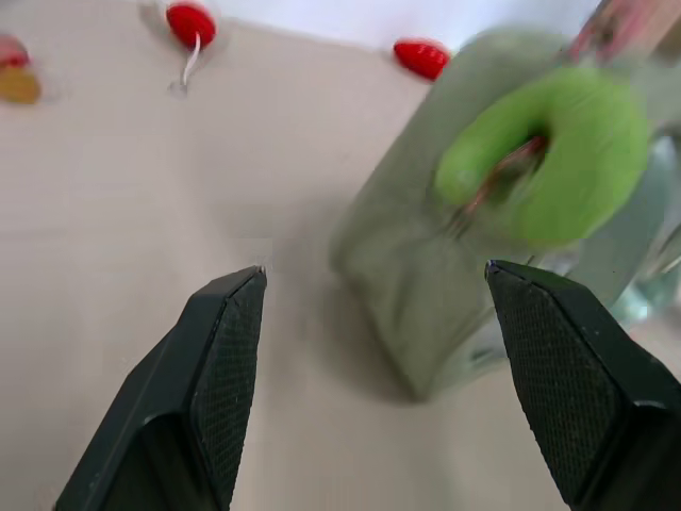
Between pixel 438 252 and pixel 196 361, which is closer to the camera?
pixel 196 361

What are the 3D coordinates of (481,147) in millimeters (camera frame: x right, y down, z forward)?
(45, -35, 135)

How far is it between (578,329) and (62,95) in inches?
13.74

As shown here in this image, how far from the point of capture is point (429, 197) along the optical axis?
0.549 feet

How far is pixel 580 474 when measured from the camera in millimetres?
65

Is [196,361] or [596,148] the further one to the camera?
[596,148]

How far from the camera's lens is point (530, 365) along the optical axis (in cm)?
8.1

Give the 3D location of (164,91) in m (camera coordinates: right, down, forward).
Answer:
(-0.150, -0.139, 0.350)

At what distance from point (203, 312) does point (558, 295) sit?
0.206 feet

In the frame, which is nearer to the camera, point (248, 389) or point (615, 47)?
point (248, 389)

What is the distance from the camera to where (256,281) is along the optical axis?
99mm

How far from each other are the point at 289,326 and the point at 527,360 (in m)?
0.147

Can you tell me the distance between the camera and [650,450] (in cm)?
5.6

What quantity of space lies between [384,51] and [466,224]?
729 mm

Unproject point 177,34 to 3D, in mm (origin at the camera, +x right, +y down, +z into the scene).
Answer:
(-158, -211, 395)

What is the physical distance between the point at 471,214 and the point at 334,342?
0.101m

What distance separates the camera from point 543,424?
76mm

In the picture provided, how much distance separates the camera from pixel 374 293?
201 millimetres

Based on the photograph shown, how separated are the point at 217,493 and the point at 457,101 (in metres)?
0.148

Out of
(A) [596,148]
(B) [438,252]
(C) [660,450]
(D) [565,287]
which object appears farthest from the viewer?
(B) [438,252]

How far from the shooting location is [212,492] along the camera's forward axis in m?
0.064

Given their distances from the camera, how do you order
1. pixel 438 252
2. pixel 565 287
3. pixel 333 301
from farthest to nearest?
pixel 333 301 → pixel 438 252 → pixel 565 287

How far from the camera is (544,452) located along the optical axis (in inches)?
2.96
